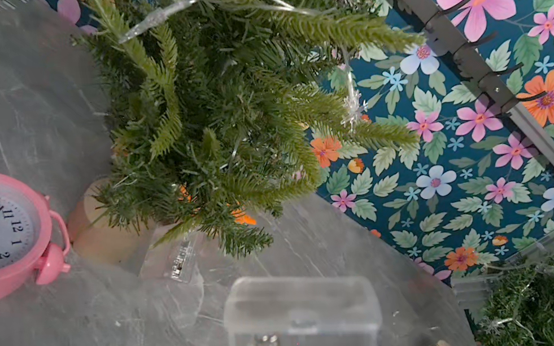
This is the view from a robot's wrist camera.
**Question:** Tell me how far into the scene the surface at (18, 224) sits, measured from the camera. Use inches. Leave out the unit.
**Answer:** 14.5

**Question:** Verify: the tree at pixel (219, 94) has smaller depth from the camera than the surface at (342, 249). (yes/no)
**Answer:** yes

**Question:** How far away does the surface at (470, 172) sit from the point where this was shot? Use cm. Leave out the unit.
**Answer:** 81.3

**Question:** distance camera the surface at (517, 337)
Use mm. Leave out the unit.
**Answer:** 529

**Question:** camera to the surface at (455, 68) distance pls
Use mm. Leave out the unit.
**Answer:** 676

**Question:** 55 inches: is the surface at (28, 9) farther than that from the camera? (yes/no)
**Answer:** no

